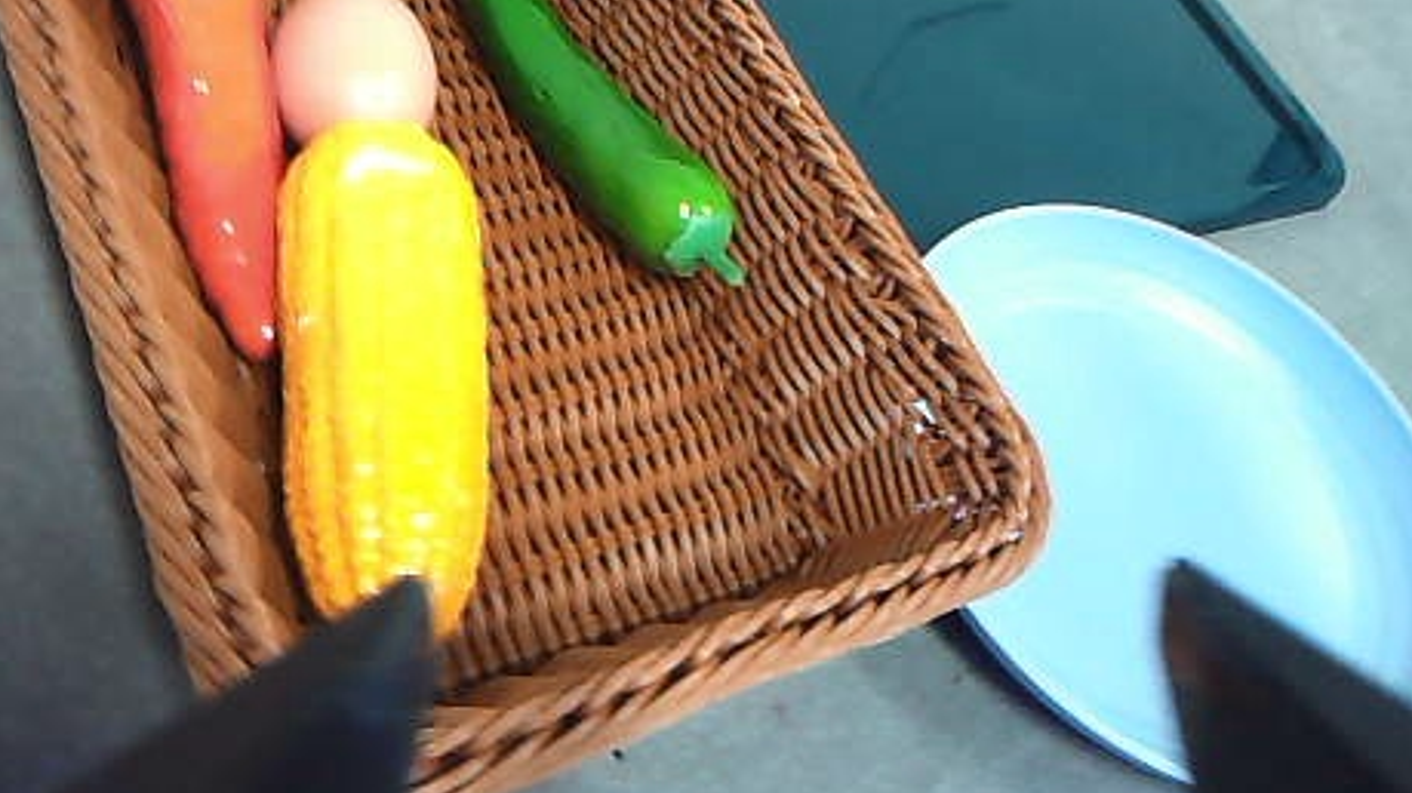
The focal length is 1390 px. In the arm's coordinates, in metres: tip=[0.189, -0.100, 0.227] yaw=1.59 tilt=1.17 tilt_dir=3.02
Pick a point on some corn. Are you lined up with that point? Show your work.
Corn: pixel (382, 361)
Going straight down, the gripper lands: below the image
Gap right in the image ≈ -0.049 m
Gap up in the image ≈ 0.136 m
Image right, in the arm's axes = (cos(yaw), sin(yaw)) = (cos(1.59), sin(1.59)) = (-0.019, 1.000)
Image up, in the arm's axes = (-sin(yaw), cos(yaw)) = (-1.000, -0.019)
Move = gap right × image right + gap up × image up = -0.049 × (-0.019, 1.000) + 0.136 × (-1.000, -0.019) = (-0.135, -0.052) m
Goal = tip + move = (0.189, -0.100) + (-0.135, -0.052) = (0.054, -0.152) m
Length of the move = √((-0.135)² + (-0.052)²) = 0.145 m
Lined up (within 0.02 m)? 0.145 ≥ 0.02, so no
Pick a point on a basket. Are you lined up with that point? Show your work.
Basket: pixel (810, 453)
Going straight down, the gripper lands: below the image
Gap right in the image ≈ 0.062 m
Gap up in the image ≈ 0.167 m
Image right, in the arm's axes = (cos(yaw), sin(yaw)) = (cos(1.59), sin(1.59)) = (-0.019, 1.000)
Image up, in the arm's axes = (-sin(yaw), cos(yaw)) = (-1.000, -0.019)
Move = gap right × image right + gap up × image up = 0.062 × (-0.019, 1.000) + 0.167 × (-1.000, -0.019) = (-0.168, 0.059) m
Goal = tip + move = (0.189, -0.100) + (-0.168, 0.059) = (0.021, -0.041) m
Length of the move = √((-0.168)² + 0.059²) = 0.178 m
Lined up (within 0.02 m)? 0.178 ≥ 0.02, so no
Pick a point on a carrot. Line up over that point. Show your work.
Carrot: pixel (204, 72)
Going straight down, the gripper lands: below the image
Gap right in the image ≈ -0.109 m
Gap up in the image ≈ 0.215 m
Image right, in the arm's axes = (cos(yaw), sin(yaw)) = (cos(1.59), sin(1.59)) = (-0.019, 1.000)
Image up, in the arm's axes = (-sin(yaw), cos(yaw)) = (-1.000, -0.019)
Move = gap right × image right + gap up × image up = -0.109 × (-0.019, 1.000) + 0.215 × (-1.000, -0.019) = (-0.213, -0.113) m
Goal = tip + move = (0.189, -0.100) + (-0.213, -0.113) = (-0.024, -0.213) m
Length of the move = √((-0.213)² + (-0.113)²) = 0.241 m
Lined up before moving (within 0.02 m)? 0.241 ≥ 0.02, so no
